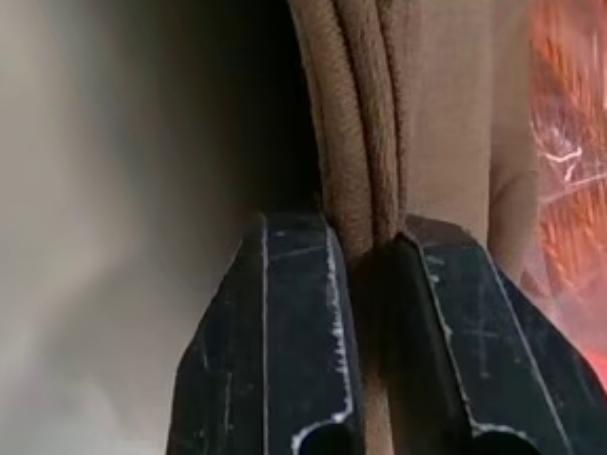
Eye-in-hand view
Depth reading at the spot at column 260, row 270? 8.0cm, roughly.
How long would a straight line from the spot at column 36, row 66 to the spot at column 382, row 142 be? About 4.7cm, straight-line.
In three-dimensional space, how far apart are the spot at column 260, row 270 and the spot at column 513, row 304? It's about 2.4cm.
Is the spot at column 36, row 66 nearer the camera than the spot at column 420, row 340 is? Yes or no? No
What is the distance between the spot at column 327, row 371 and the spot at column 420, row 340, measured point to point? I get 1.2cm.
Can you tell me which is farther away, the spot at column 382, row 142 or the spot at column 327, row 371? The farther one is the spot at column 382, row 142.
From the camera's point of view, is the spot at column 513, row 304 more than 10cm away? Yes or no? No
